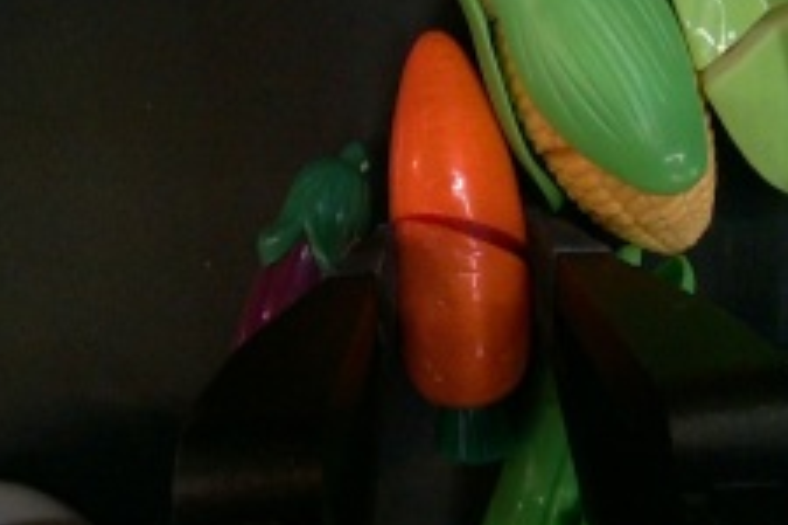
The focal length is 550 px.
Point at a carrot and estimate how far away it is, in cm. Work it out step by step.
Location: (464, 302)
Edges: (394, 224), (523, 215)
Apparent span = √((523 - 394)² + (224 - 215)²) = 129 px
Actual span ≈ 3.2 cm
Depth = focal length × actual span / apparent span = 550 × 3.2 / 129 = 13.6 cm
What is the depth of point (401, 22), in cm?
15.9
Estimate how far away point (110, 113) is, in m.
0.160
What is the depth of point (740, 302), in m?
0.162
